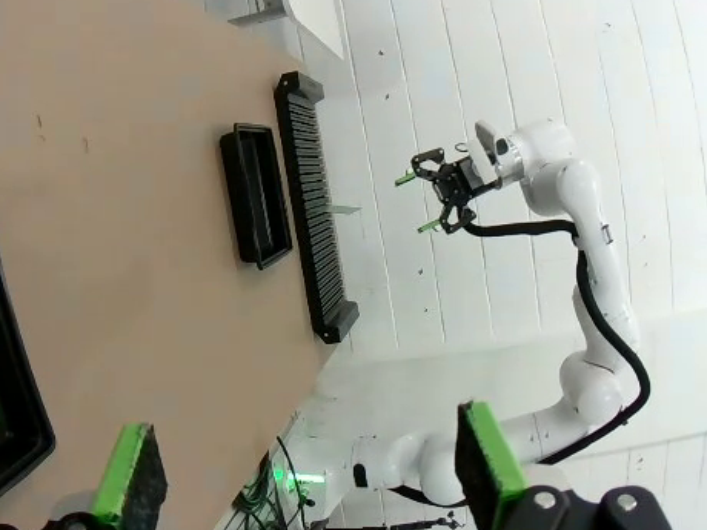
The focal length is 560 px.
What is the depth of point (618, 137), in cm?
183.7
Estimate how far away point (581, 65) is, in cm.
182.0
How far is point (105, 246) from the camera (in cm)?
43.7
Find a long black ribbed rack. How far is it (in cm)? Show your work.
Pixel: (334, 314)
Edges: (294, 73), (338, 342)
Span in pixels = √((338 − 294)² + (342 − 73)²) = 273 px
Physical span ≈ 47.2 cm
Depth = focal length × physical span / span in pixels = 560 × 47.2 / 273 = 96.8 cm
